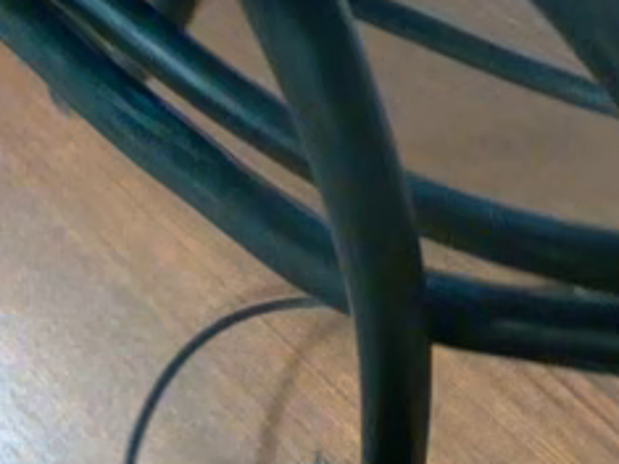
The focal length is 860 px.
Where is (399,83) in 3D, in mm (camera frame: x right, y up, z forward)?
(58, 95, 542)

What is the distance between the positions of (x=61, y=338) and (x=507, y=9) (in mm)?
344

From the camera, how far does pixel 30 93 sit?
60.3cm

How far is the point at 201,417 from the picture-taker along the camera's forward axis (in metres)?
0.45

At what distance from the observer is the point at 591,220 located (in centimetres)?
46.2

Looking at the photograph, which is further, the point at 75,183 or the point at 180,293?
the point at 75,183

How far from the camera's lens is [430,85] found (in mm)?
535

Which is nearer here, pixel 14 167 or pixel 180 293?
pixel 180 293

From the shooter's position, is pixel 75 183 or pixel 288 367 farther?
pixel 75 183

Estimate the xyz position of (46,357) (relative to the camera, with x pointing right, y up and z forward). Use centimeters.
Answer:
(-14.4, -6.9, 49.0)

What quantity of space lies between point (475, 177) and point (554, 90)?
73mm

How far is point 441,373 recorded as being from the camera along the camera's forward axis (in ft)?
1.43

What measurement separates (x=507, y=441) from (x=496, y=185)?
0.495ft

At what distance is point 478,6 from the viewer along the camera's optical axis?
0.56m

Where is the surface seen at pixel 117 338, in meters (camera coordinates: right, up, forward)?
(-0.105, -0.059, 0.487)

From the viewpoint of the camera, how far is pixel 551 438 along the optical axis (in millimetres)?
404

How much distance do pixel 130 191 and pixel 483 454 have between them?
0.27 m

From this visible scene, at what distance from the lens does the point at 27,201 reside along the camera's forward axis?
55.3 centimetres

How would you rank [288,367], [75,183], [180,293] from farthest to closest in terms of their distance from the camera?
[75,183] → [180,293] → [288,367]

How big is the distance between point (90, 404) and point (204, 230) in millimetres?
116

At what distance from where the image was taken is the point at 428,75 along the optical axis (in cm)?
54.1

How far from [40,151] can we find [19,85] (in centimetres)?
6.6

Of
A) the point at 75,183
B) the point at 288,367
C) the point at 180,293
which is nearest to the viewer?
the point at 288,367
